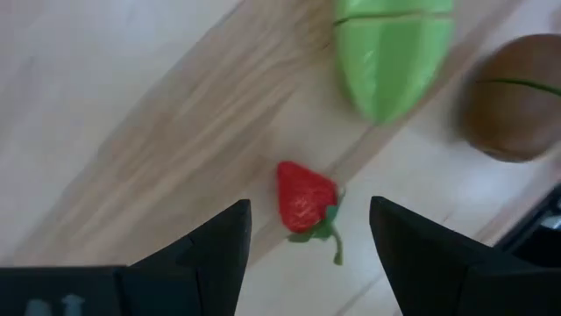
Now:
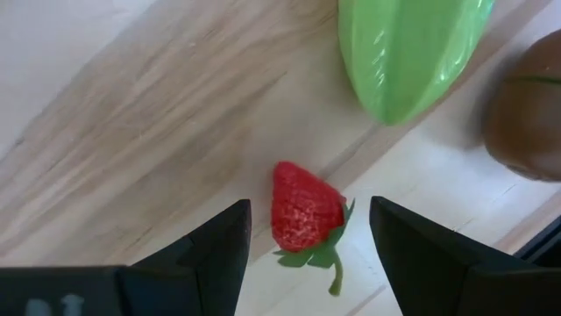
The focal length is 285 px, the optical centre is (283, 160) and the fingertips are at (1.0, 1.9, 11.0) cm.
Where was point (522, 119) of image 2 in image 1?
[490, 113]
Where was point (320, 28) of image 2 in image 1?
[322, 52]
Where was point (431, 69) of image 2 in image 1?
[410, 78]
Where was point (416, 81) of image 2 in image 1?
[399, 88]
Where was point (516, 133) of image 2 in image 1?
[486, 124]
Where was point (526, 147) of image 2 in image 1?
[496, 135]
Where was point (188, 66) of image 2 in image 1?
[224, 85]
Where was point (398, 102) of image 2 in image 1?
[386, 105]
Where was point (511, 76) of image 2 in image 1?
[481, 79]
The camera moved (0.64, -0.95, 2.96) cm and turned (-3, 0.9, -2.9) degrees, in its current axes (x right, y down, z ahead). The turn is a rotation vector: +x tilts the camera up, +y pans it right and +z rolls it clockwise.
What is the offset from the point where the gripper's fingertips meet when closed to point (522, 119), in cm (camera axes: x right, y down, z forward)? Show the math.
In image 1: (490, 113)
Lens distortion: small
Corrected for the turn = (490, 113) rotated by (3, -0.9, 2.9) degrees = (488, 109)
Shift in x = 488 - 522 = -34 px
Pixels from centre = 488 - 283 = 205 px
Depth = (focal length × move right - pixels from centre × move ahead) / shift = (285 × 0.64 - 205 × 2.96) / (-34) = (182.4 - 606.8) / (-34) = -424.4 / (-34) = 12.5 cm
Right of the camera ≈ 10.7 cm
Down from the camera ≈ -1.8 cm
Offset = (right, down, depth) - fingertips = (10.7, -1.8, 12.5) - (1.0, 1.9, 11.0) = (9.7, -3.7, 1.5) cm
Would the fingertips close on that exact spot? no
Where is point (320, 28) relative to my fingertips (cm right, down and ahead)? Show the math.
In image 1: (322, 52)
Lens distortion: small
Corrected for the turn = (322, 52) rotated by (3, -0.9, 2.9) degrees = (324, 37)
Shift in y = 37 - 28 = 9 px, too small to triangulate
Depth ≈ 10.9 cm
Right of the camera = (x - centre x) × depth / focal length = (320 - 283) × 10.9 / 285 = 1.4 cm
Down from the camera = (y - centre y) × depth / focal length = (28 - 160) × 10.9 / 285 = -5.0 cm
Offset = (right, down, depth) - fingertips = (1.4, -5.0, 10.9) - (1.0, 1.9, 11.0) = (0.4, -6.9, -0.1) cm
Would the fingertips close on that exact spot? no
